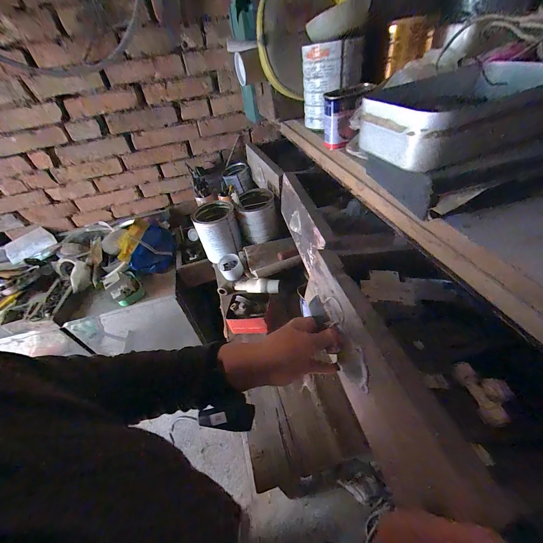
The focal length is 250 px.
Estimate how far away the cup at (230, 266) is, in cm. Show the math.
Edge pixels: (225, 255), (238, 280)
True span ≈ 8.6 cm
Span in pixels = √((238 - 225)² + (280 - 255)²) = 28 px
Depth = focal length · true span / span in pixels = 250 · 8.6 / 28 = 76.8 cm
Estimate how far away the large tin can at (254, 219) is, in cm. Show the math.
Edge pixels: (257, 188), (257, 244)
True span ≈ 18.0 cm
Span in pixels = 244 - 188 = 56 px
Depth = focal length · true span / span in pixels = 250 · 18.0 / 56 = 80.4 cm
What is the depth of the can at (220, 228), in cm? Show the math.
Edge pixels: (208, 202), (229, 254)
True span ≈ 17.4 cm
Span in pixels = √((229 - 208)² + (254 - 202)²) = 56 px
Depth = focal length · true span / span in pixels = 250 · 17.4 / 56 = 77.7 cm
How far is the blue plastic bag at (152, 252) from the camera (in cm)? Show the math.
Edge pixels: (152, 223), (152, 273)
True span ≈ 19.7 cm
Span in pixels = 273 - 223 = 50 px
Depth = focal length · true span / span in pixels = 250 · 19.7 / 50 = 98.5 cm
